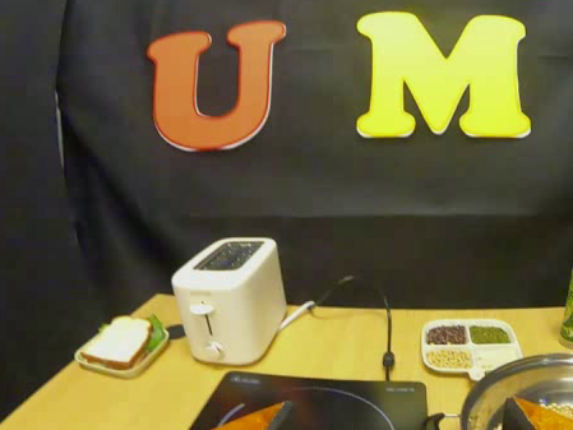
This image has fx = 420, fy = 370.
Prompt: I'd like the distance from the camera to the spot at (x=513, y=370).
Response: 407mm

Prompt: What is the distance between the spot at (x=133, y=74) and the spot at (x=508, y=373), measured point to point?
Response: 1011mm

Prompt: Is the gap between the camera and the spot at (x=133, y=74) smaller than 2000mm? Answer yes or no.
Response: yes

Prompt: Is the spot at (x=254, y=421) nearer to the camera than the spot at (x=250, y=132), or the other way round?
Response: the spot at (x=254, y=421)

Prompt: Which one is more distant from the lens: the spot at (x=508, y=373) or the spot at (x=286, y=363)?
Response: the spot at (x=286, y=363)

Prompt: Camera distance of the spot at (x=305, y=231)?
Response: 862mm

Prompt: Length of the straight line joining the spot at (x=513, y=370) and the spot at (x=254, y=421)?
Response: 417mm

